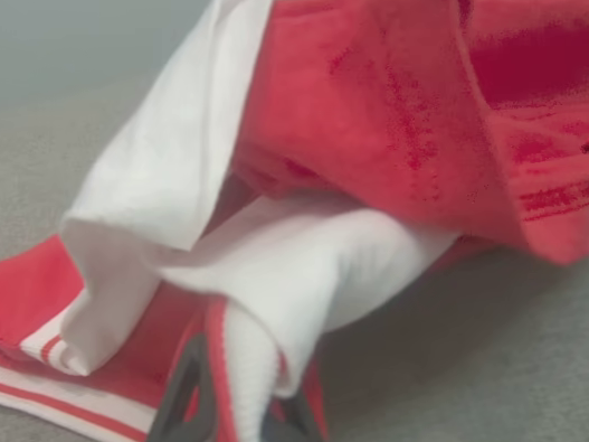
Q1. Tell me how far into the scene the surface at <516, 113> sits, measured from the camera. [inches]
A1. 6.3 inches.

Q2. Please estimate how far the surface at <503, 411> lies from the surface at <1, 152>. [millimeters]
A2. 301 millimeters.

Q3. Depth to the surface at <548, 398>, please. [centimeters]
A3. 15.5 centimeters.

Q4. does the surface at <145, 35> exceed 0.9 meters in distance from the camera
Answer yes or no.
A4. No.

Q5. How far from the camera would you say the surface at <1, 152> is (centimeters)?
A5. 32.1 centimeters.

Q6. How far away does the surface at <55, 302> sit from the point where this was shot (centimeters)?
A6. 17.0 centimeters.

